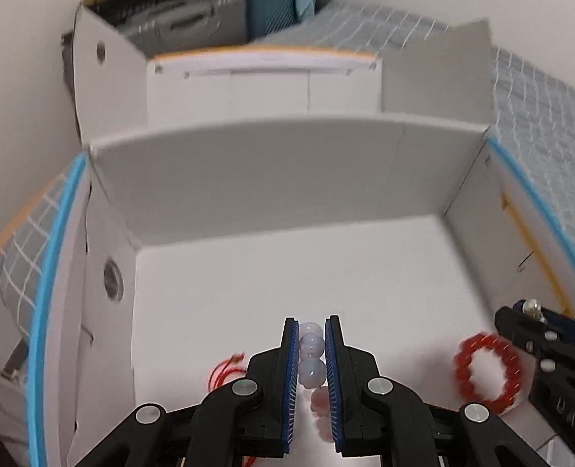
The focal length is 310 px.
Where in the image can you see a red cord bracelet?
[224, 370]

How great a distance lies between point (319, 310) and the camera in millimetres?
248

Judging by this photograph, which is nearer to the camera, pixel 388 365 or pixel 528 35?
pixel 388 365

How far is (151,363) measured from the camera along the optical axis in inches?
8.34

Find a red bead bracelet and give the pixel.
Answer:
[490, 373]

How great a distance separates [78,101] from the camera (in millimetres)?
170

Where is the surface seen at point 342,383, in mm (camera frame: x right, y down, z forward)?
(15, 41, 78)

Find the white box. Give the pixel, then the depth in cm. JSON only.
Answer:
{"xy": [261, 165], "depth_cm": 23.1}

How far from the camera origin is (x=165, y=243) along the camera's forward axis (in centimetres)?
27.5

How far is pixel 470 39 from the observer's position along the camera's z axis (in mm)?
231

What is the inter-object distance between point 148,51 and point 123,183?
1.550 ft

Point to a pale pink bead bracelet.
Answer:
(312,359)

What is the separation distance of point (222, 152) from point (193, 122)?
31mm

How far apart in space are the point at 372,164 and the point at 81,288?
232 millimetres

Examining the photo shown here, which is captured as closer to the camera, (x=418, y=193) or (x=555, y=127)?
(x=418, y=193)

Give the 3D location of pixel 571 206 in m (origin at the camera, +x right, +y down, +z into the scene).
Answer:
(0.492, -0.060, 0.373)

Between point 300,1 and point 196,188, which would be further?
point 300,1

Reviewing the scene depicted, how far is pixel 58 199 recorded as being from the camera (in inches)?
12.35

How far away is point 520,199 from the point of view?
204mm

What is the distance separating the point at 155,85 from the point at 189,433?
1.403 ft

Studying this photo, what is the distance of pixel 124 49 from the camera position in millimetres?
259
